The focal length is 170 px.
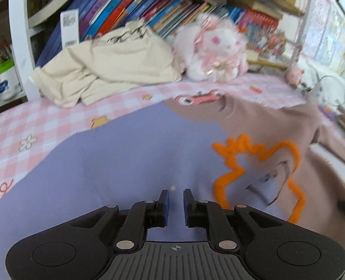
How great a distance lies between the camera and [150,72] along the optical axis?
0.368m

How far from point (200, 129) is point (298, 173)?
0.178 m

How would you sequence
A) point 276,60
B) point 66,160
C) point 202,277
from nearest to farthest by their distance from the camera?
point 202,277, point 66,160, point 276,60

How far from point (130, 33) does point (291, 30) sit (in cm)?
66.6

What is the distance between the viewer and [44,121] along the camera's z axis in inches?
10.36

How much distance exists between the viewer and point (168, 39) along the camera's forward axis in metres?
0.412

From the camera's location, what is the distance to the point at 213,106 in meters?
0.327

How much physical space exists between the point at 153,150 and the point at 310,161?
0.909 ft

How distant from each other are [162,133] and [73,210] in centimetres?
15.7

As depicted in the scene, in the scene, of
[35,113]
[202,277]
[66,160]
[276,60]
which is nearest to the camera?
[202,277]

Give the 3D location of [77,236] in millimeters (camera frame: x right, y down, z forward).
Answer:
(-41, 40, 57)

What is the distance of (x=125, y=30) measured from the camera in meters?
0.361

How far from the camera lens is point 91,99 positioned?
1.016 ft

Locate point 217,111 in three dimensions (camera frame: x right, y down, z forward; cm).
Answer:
(8.3, -5.2, 31.3)

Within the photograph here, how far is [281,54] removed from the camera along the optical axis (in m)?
0.604

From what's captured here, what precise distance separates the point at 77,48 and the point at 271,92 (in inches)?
20.58

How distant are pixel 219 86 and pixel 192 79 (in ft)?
0.223

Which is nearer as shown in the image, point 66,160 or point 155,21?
point 66,160

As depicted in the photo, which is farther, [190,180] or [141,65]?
[141,65]

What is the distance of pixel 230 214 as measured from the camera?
8.7cm

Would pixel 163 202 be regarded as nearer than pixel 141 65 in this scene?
Yes

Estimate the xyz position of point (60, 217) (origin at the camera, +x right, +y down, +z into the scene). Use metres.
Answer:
(-0.118, 0.079, 0.142)

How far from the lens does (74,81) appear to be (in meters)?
0.304
